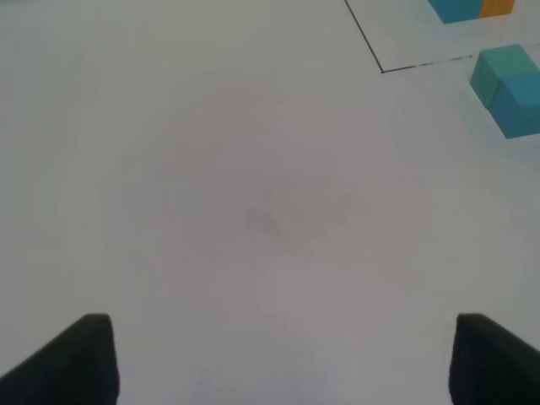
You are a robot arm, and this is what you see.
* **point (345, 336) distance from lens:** 14.2 inches
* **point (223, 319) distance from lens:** 14.5 inches
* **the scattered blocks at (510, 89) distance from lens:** 18.1 inches
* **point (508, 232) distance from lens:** 16.2 inches
